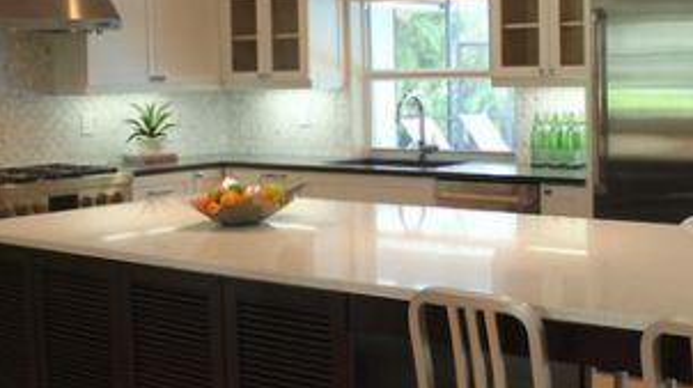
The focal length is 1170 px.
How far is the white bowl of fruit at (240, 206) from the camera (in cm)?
407.0
